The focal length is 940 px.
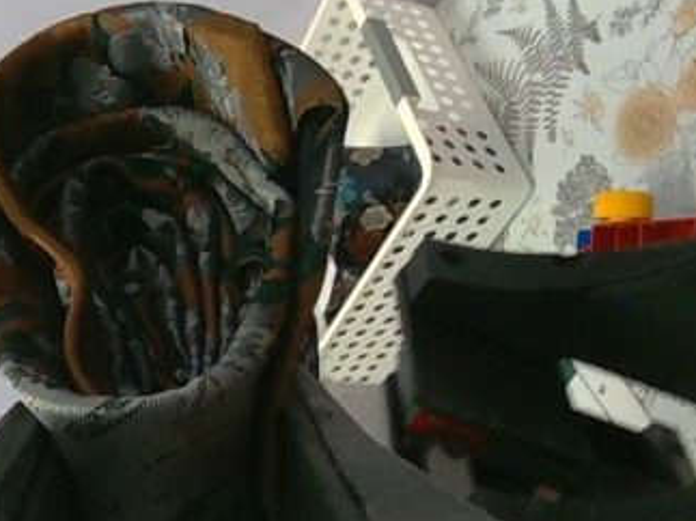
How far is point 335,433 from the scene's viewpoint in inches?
4.29

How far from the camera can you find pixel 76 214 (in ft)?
0.428

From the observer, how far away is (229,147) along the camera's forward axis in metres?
0.135

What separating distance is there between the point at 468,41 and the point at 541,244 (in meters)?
0.165

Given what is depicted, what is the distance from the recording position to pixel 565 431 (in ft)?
0.821

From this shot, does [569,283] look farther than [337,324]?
No

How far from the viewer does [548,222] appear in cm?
58.9

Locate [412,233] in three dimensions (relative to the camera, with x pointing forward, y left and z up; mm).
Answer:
(591, -37, 16)

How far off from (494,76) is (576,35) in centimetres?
7.6

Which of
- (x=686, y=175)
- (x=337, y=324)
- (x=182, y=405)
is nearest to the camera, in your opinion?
(x=182, y=405)

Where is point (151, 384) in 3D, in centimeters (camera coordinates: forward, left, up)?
(12.5, 2.7, -1.7)

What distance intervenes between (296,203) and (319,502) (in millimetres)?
48

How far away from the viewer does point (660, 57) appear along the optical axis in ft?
1.715

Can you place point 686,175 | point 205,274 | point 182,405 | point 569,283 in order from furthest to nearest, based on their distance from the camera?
point 686,175 > point 569,283 > point 205,274 > point 182,405

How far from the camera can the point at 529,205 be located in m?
0.606

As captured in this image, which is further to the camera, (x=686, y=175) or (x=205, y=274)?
(x=686, y=175)

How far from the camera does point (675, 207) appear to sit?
50.7cm

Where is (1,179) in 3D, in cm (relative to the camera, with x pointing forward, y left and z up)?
(12.8, 5.0, 1.2)

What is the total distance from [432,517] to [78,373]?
52mm

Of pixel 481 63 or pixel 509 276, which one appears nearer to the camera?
pixel 509 276

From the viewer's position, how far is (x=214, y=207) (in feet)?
0.437

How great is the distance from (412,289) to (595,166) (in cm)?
32.3

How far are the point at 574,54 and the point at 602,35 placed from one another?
2.2 cm
